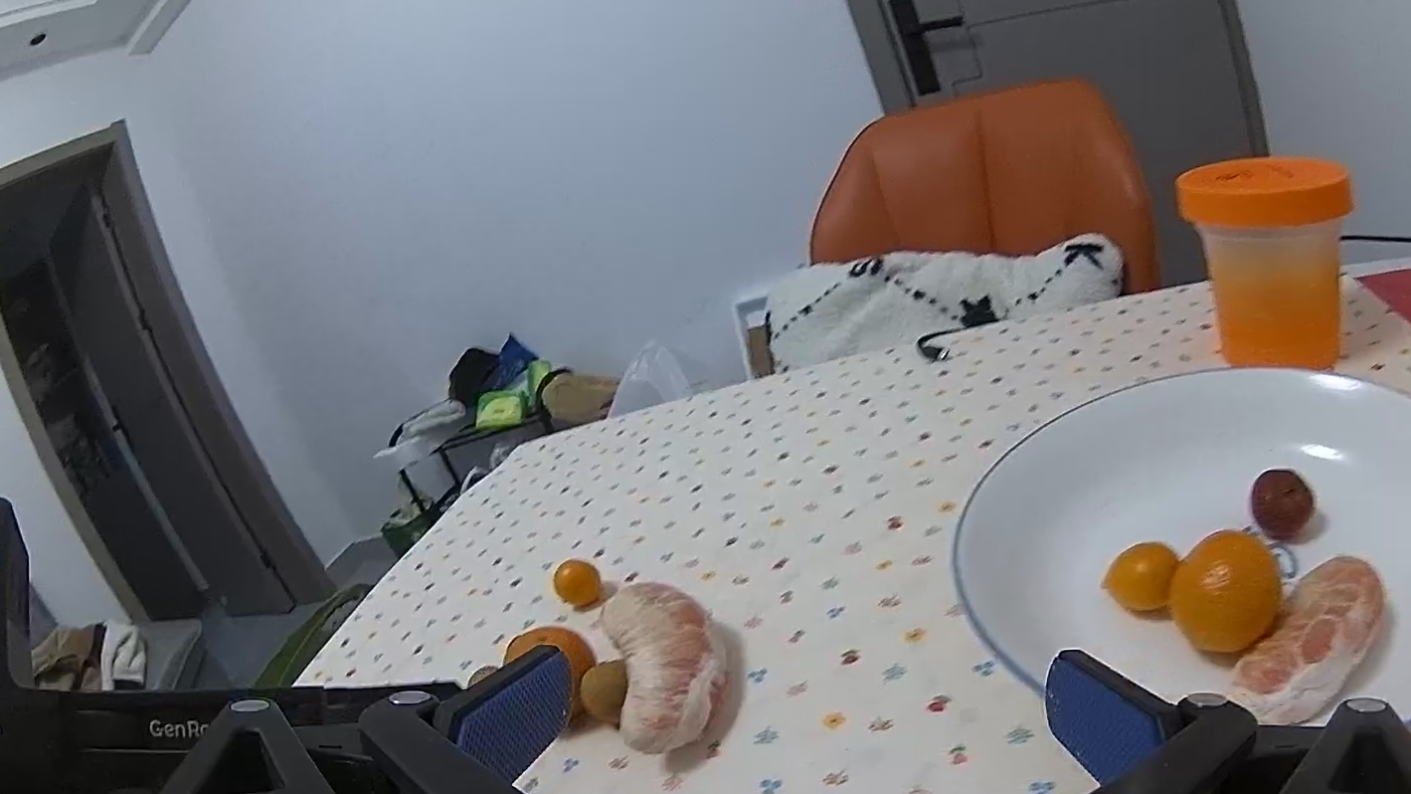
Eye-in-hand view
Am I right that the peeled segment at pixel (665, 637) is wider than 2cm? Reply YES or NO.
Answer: YES
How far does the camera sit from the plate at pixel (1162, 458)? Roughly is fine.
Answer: around 29cm
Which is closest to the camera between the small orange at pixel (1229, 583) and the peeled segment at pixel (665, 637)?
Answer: the small orange
